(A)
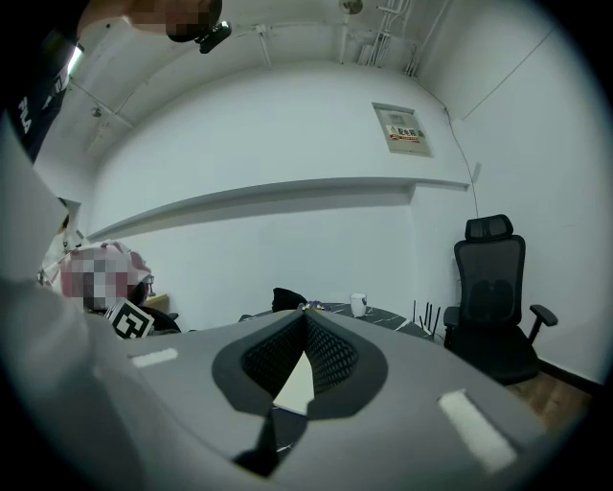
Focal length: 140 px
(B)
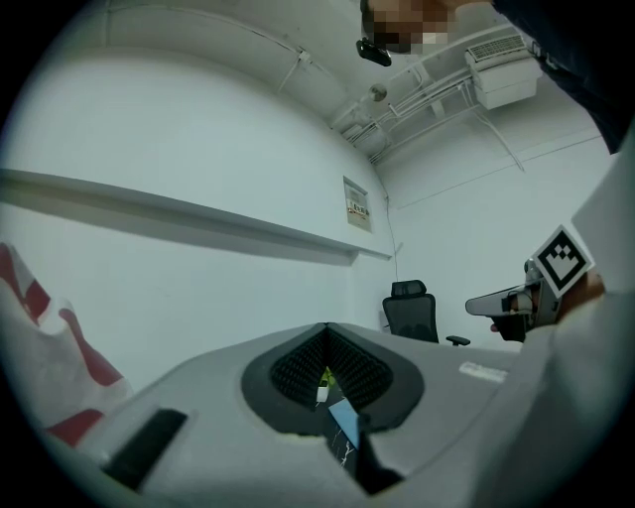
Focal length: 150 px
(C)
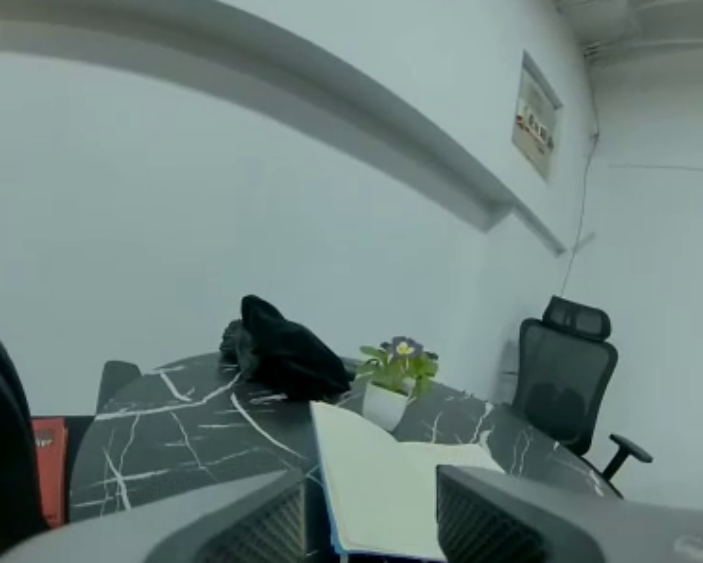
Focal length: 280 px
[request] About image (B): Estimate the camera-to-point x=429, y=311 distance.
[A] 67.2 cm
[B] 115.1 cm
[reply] B
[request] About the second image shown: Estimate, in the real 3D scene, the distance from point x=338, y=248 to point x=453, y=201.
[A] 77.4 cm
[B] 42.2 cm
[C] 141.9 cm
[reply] C
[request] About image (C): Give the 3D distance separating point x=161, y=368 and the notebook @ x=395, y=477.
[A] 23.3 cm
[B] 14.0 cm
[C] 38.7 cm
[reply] C
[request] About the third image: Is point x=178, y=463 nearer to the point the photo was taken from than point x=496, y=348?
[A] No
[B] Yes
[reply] B
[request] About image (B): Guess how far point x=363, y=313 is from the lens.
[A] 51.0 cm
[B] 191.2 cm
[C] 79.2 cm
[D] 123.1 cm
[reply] D
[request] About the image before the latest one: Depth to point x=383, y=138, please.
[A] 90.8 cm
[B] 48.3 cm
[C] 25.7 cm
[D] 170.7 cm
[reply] D
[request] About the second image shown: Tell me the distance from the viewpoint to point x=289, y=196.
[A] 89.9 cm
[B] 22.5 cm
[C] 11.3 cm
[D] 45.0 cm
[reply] A
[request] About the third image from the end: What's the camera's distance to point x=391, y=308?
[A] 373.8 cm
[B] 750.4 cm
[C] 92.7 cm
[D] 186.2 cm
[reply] C
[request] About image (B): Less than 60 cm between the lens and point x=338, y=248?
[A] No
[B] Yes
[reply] A
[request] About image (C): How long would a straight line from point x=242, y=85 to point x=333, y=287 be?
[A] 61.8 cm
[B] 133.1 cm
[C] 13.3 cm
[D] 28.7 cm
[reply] A
